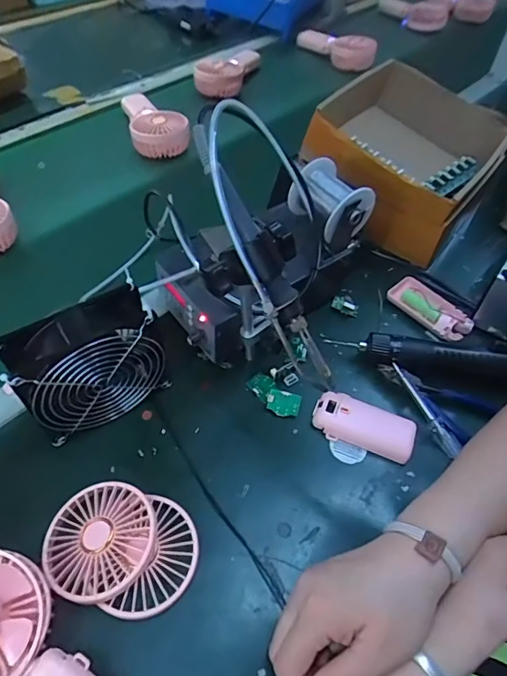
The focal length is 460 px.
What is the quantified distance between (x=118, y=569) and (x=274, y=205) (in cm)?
37.9

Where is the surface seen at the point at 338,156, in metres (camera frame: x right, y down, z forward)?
(0.100, -0.214, 0.541)

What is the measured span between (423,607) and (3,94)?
88.4 cm

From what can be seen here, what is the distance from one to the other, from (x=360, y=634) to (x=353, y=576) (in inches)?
1.26

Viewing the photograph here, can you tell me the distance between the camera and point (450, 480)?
36.7cm

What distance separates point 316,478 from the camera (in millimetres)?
410

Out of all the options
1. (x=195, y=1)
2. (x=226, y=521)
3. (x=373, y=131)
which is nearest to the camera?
(x=226, y=521)

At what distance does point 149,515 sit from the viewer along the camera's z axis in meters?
0.364

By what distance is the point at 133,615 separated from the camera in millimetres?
336

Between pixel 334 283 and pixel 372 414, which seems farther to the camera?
pixel 334 283

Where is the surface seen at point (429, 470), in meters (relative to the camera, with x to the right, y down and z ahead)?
(0.160, 0.121, 0.419)

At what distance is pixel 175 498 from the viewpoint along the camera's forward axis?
397 mm

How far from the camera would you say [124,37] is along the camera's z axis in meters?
1.107

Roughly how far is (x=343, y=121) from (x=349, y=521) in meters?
0.587

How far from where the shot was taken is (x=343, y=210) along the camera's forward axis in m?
0.443

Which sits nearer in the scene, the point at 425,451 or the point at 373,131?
the point at 425,451

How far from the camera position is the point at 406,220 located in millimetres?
545

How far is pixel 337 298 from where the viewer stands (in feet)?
1.746

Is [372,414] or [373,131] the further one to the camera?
[373,131]

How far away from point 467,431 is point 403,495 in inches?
3.58

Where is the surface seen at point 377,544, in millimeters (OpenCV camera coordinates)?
(87, 145, 322)

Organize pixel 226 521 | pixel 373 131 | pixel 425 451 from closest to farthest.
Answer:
1. pixel 226 521
2. pixel 425 451
3. pixel 373 131

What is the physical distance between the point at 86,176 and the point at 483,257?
1.893ft
